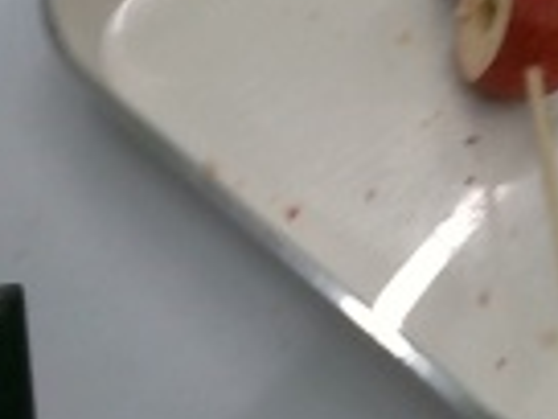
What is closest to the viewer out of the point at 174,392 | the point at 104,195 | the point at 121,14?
the point at 174,392

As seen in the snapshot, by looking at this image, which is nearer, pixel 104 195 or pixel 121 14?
pixel 104 195

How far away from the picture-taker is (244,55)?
19.0 cm

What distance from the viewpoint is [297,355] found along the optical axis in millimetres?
158

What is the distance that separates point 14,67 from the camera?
19.0cm

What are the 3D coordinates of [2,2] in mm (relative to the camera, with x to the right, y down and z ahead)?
(-61, -45, 199)

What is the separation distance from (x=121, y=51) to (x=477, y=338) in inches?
3.71

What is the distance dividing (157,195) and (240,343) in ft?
0.115

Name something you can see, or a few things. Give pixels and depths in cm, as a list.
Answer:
- tray [281, 51]: 19.1 cm

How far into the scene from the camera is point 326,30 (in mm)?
194

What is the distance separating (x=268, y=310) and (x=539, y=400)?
0.050m

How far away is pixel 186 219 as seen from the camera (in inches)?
6.76

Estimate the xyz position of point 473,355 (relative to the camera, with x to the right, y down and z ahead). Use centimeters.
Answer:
(3.4, 2.6, 15.6)

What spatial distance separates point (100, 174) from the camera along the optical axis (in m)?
0.176

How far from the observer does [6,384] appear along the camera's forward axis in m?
0.090

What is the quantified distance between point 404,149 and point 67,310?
72 mm

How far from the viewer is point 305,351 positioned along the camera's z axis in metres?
0.158
